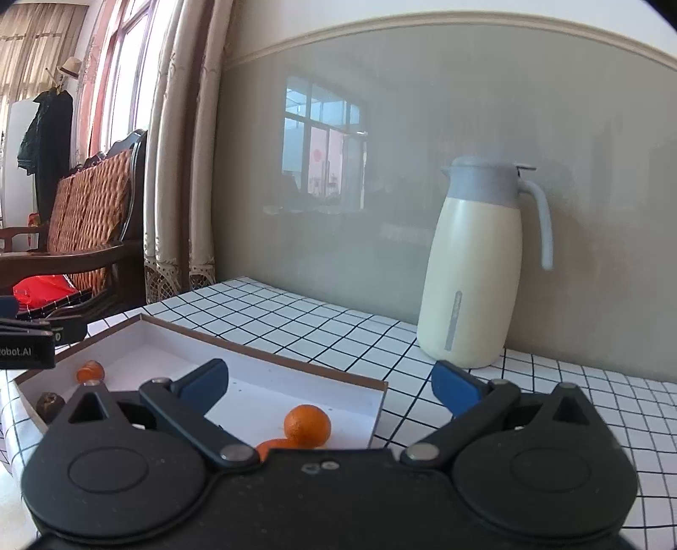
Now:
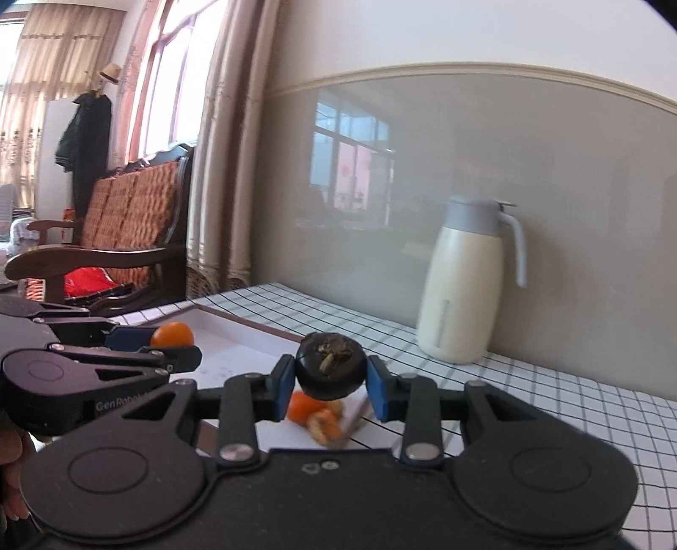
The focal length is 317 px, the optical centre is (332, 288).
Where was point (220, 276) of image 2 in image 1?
[180, 273]
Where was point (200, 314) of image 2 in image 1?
[145, 326]
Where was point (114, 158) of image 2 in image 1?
[76, 156]
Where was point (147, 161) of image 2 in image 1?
[105, 154]
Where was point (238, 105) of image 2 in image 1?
[193, 77]
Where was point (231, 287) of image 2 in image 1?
[193, 285]
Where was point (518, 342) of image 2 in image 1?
[536, 334]
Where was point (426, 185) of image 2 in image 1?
[417, 151]
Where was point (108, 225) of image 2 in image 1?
[69, 226]
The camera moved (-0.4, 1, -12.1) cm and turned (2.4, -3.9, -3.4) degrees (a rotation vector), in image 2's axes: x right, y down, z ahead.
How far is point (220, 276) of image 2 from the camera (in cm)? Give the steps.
Same point in image 1: (180, 273)
Lens distortion: too large to triangulate
Estimated depth ≈ 85.5 cm
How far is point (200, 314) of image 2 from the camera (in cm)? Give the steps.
Same point in image 1: (145, 326)
Lens distortion: too large to triangulate
Estimated depth ≈ 50.3 cm
